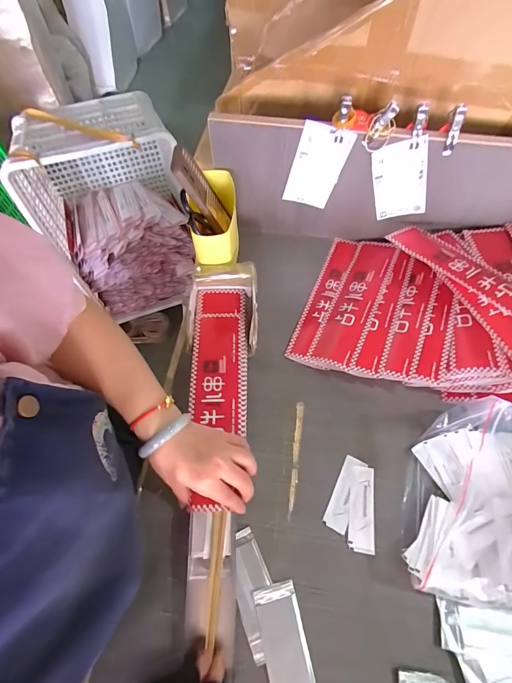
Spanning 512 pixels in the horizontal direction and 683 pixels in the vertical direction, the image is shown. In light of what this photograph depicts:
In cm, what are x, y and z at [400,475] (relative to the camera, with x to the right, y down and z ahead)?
(19.3, 17.9, 43.3)

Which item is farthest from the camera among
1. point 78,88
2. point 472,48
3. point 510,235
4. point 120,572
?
point 78,88

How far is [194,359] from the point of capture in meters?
0.480

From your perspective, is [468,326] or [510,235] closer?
[468,326]

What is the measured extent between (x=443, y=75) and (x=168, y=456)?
627mm

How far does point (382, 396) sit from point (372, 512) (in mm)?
157

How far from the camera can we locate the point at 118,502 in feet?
0.945

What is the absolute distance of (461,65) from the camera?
0.428m

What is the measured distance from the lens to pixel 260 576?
384 mm

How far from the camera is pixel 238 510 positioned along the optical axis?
0.385 metres

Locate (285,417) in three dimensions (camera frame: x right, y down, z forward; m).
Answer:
(0.044, 0.110, 0.471)

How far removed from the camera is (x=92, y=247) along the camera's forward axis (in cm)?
103.0

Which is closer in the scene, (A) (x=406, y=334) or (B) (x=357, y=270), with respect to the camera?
(A) (x=406, y=334)

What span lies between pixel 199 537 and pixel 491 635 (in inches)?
13.47

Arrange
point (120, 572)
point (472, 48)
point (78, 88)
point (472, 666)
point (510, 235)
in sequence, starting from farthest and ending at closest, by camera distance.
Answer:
1. point (78, 88)
2. point (510, 235)
3. point (472, 48)
4. point (472, 666)
5. point (120, 572)

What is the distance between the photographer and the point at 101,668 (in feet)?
1.139

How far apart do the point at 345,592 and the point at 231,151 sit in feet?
2.077

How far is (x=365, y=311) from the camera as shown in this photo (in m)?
0.521

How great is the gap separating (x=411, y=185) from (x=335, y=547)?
1.763 ft

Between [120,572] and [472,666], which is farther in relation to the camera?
[472,666]

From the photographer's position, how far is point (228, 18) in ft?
2.544

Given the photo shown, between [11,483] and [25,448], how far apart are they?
22 millimetres

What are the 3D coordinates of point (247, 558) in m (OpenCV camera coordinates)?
(-0.010, 0.264, 0.393)
